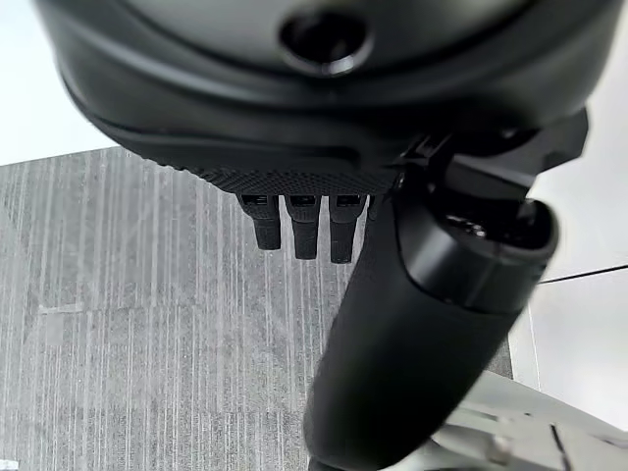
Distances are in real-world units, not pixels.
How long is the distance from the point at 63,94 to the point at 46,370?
61.2cm

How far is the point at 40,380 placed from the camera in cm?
66.8

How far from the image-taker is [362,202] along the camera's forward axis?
10.5 centimetres

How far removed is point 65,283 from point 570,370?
3.199ft

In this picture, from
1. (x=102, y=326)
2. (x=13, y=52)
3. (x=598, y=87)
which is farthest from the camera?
(x=102, y=326)

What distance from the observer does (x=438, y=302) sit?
6.5cm

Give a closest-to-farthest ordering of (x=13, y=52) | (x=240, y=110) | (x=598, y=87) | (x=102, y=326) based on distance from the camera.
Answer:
(x=240, y=110)
(x=598, y=87)
(x=13, y=52)
(x=102, y=326)

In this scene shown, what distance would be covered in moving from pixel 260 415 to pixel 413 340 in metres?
0.63

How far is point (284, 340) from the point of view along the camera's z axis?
0.61 metres

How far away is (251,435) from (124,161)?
67.7 centimetres

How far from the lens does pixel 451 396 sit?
0.286 ft

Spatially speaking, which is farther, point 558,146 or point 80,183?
point 80,183

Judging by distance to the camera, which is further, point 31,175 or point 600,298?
point 31,175

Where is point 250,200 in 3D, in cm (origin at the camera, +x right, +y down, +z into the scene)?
(-2.8, -1.7, 10.7)

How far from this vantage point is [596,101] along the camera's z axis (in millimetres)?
319

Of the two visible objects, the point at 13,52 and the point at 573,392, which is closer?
the point at 573,392

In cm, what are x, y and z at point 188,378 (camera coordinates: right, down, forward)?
(-28.9, 27.1, 62.5)

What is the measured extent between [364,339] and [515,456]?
0.237ft

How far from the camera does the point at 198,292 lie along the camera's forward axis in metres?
0.64

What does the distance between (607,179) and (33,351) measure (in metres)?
1.08

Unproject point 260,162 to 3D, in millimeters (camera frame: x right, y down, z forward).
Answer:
(-15, -19, 66)

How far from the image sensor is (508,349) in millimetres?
564

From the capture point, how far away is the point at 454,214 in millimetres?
63
